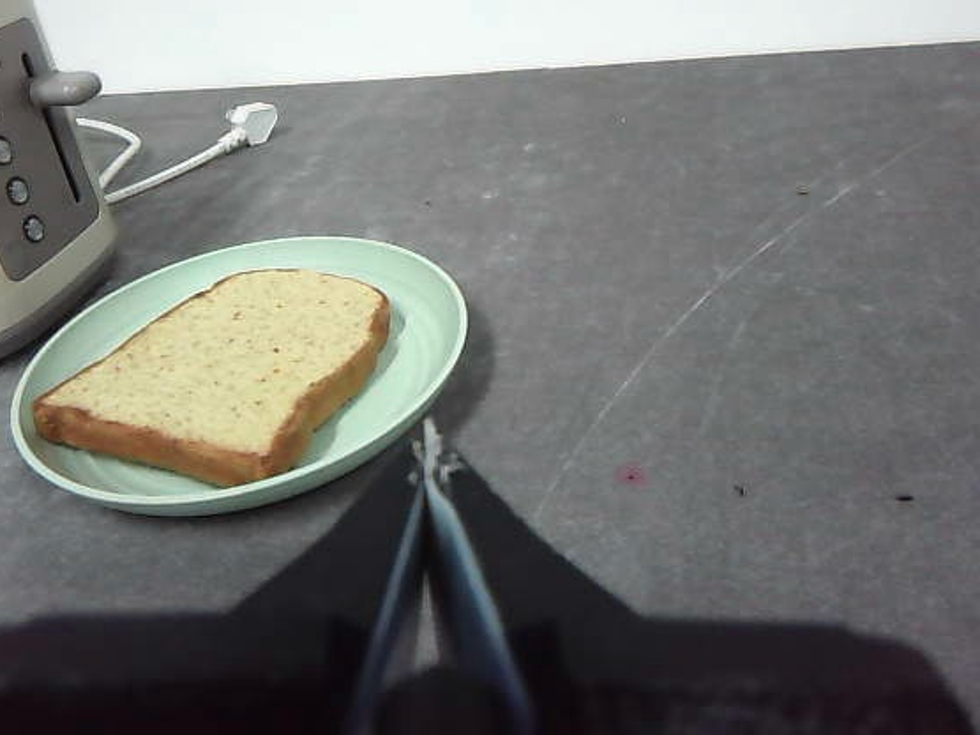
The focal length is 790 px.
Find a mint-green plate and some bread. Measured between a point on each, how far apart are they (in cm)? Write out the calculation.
Mint-green plate: at (421, 354), depth: about 36.5 cm
Bread: at (216, 394), depth: about 32.6 cm
Difference in the image plane: about 8.5 cm
Depth difference = 36.5 - 32.6 = 3.9 cm
Straight-line distance = sqrt(difference in the image plane^2 + depth difference^2) = sqrt(8.5^2 + 3.9^2) = 9.4 cm
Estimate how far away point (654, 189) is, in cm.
49.0
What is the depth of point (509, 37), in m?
0.719
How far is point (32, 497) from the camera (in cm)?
32.4
